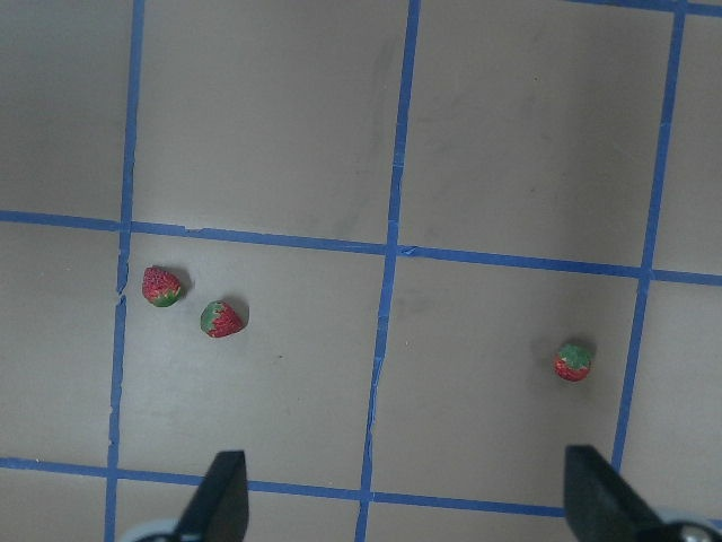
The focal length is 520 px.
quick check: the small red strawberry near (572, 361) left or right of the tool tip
right
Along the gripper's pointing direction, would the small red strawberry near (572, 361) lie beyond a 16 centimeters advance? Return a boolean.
true
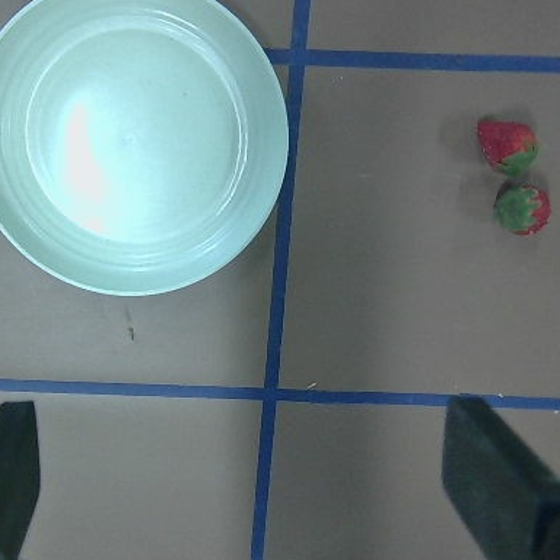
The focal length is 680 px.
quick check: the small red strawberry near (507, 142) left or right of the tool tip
right
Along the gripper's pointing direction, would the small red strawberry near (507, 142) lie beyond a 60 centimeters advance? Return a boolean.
false
